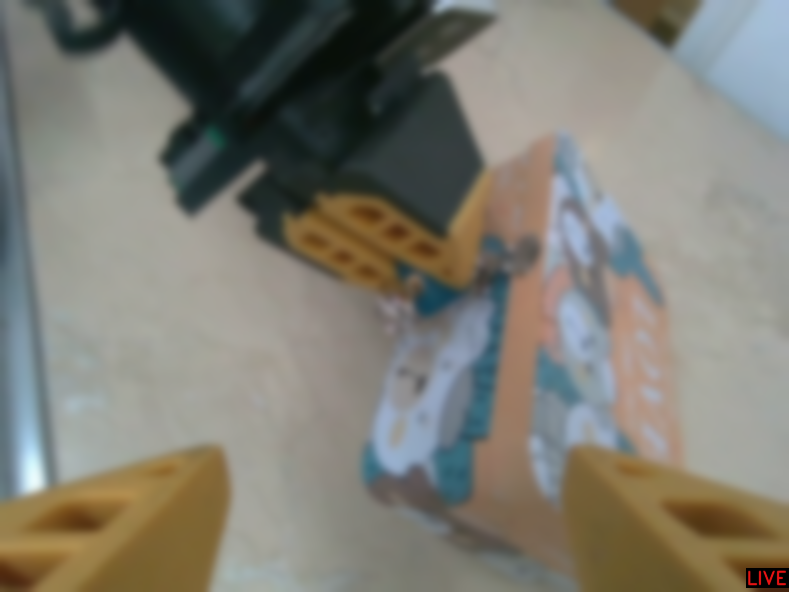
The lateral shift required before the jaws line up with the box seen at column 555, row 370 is 5.1 cm right.
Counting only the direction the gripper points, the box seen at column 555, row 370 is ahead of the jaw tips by 5.9 cm.
